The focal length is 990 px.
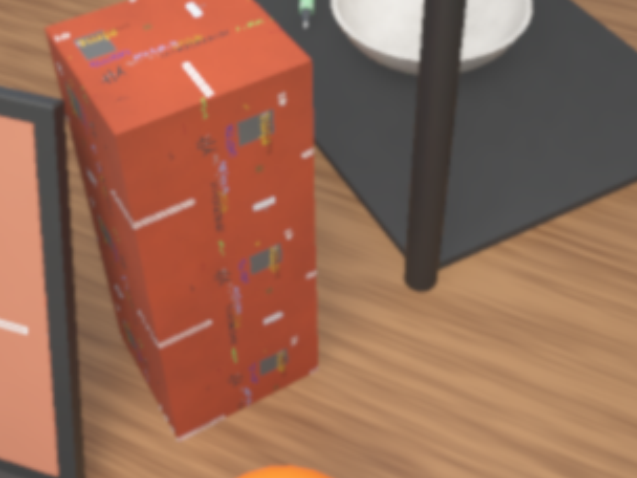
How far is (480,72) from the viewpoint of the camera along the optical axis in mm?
671

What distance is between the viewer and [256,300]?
1.482 ft

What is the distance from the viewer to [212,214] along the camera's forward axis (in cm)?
39.7

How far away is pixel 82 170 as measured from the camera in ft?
1.432

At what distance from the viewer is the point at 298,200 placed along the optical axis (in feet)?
1.378

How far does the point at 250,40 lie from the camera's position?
376mm

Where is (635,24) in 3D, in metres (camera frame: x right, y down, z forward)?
(0.233, -0.158, 0.717)

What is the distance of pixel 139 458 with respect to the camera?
490 millimetres

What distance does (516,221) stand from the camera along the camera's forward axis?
0.579 meters
